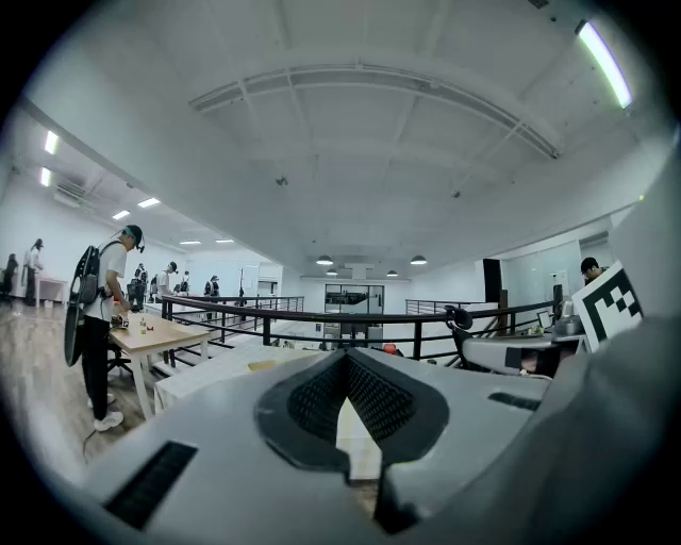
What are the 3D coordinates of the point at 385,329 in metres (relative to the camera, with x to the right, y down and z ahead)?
(2.403, 3.437, 8.820)

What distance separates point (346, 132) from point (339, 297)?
658.7 cm

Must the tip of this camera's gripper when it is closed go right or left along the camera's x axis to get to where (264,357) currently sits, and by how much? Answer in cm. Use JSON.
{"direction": "left", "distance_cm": 51.2}

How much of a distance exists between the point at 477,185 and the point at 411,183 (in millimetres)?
1726

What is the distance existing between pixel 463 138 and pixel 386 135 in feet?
4.782

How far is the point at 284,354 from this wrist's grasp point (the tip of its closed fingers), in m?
1.085

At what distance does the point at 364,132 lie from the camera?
2.349 m

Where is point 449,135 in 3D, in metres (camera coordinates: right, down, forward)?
(1.904, -2.424, 2.093)

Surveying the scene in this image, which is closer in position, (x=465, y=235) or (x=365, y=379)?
(x=365, y=379)

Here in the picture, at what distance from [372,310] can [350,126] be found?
706.1 cm

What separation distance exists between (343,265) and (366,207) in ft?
11.998

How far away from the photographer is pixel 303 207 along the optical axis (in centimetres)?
441.8

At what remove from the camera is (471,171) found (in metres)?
2.725

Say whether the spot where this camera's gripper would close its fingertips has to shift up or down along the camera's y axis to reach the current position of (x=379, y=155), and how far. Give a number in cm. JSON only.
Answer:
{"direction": "up", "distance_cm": 234.3}

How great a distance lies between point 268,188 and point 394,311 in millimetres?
7163

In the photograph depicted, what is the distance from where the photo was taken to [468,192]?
328.7 cm

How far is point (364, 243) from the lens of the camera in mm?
6534

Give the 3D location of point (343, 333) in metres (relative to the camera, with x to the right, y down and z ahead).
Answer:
(-0.045, 3.824, 9.259)

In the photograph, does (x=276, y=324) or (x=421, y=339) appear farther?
(x=276, y=324)

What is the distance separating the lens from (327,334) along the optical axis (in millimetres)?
9168

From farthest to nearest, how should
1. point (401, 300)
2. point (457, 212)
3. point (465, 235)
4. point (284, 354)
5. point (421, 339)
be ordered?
point (401, 300) → point (465, 235) → point (457, 212) → point (421, 339) → point (284, 354)

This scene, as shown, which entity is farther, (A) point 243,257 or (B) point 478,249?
(A) point 243,257

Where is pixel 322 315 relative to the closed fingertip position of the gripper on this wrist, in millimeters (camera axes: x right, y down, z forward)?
(-200, 367, 1332)

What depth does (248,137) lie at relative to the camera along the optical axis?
2.261m

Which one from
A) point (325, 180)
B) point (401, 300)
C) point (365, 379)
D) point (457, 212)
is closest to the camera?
point (365, 379)

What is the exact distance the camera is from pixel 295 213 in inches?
184.69

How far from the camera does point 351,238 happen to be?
6.226 meters
